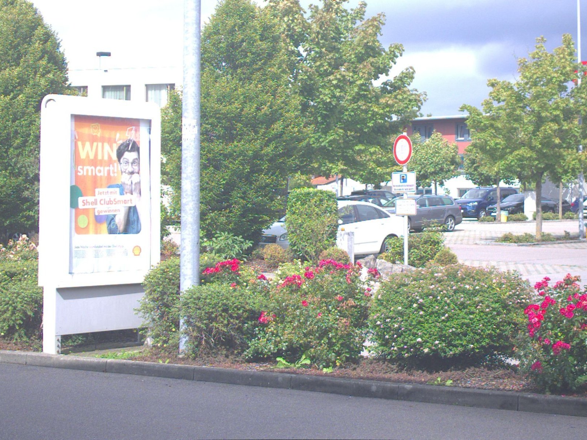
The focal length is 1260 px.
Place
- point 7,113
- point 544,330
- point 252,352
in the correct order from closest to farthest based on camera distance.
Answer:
point 544,330
point 252,352
point 7,113

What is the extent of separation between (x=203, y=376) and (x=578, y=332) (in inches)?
130

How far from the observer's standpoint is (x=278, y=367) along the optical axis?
1153cm

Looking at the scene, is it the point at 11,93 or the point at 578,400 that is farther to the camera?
the point at 11,93

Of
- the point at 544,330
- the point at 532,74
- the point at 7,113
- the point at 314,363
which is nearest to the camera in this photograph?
the point at 544,330

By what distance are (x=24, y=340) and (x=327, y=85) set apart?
16730 millimetres

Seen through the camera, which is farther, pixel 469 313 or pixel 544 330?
pixel 469 313

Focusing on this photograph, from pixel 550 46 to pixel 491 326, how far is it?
96.9 feet

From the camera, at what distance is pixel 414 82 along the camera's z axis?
1275 inches

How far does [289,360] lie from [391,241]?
19242mm

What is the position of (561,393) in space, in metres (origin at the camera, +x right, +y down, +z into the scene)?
(1.99, 1.28, 9.33)

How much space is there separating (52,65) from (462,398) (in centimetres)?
2529

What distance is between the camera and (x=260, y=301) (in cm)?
1180

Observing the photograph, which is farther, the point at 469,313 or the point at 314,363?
the point at 314,363

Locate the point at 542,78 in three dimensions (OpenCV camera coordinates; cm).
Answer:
(764, -431, 3858)

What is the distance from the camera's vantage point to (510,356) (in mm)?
10578

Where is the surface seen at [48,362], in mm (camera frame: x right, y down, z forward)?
(-2318, 1346, 11909)

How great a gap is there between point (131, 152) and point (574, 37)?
96.1 ft

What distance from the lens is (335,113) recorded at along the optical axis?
97.2 ft

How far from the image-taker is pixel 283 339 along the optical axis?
458 inches

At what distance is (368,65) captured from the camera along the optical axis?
31.6 m

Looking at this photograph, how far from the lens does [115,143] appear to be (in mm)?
13462

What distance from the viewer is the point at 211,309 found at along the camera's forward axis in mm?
11520
